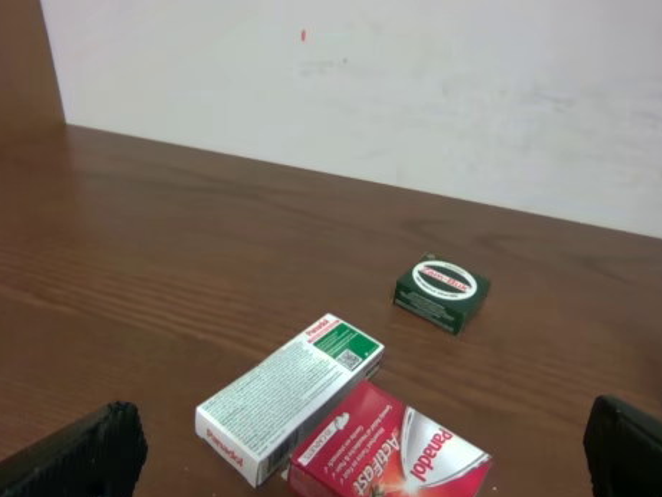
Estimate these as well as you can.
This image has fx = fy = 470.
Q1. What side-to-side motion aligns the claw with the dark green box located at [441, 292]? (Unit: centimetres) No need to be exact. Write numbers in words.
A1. right: seven centimetres

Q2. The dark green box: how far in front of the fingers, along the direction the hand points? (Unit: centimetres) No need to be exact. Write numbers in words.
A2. twenty-six centimetres

